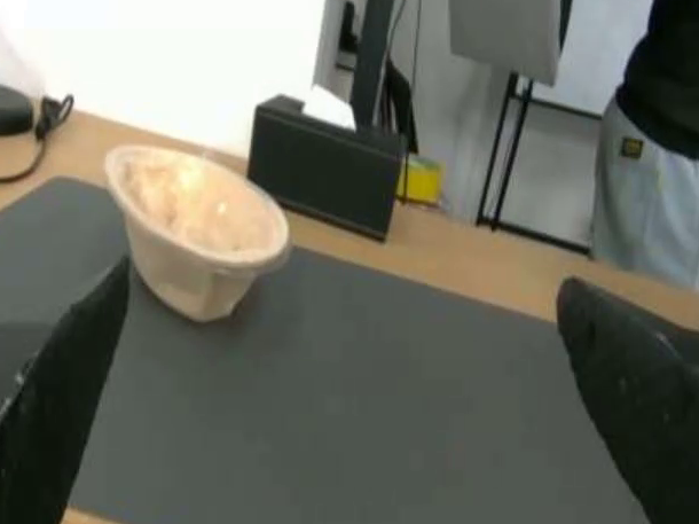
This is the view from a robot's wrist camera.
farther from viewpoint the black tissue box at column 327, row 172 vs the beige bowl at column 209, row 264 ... black tissue box
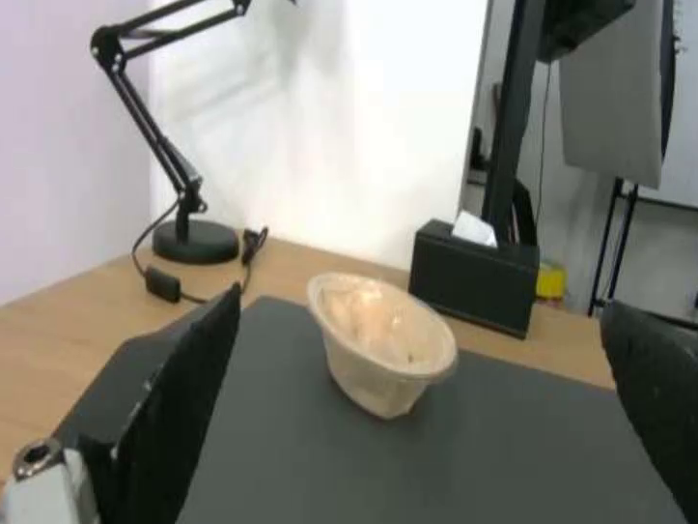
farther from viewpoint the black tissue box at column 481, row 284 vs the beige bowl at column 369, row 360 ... black tissue box
